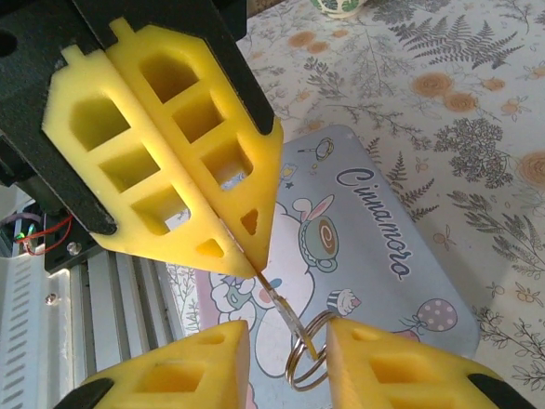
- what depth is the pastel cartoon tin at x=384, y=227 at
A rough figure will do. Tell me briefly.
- It's roughly 8 inches from the lens.
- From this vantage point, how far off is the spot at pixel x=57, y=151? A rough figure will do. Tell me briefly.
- Roughly 3 inches from the viewpoint.
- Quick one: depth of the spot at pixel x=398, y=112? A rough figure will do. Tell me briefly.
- Close to 14 inches.
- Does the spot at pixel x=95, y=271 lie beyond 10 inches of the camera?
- yes
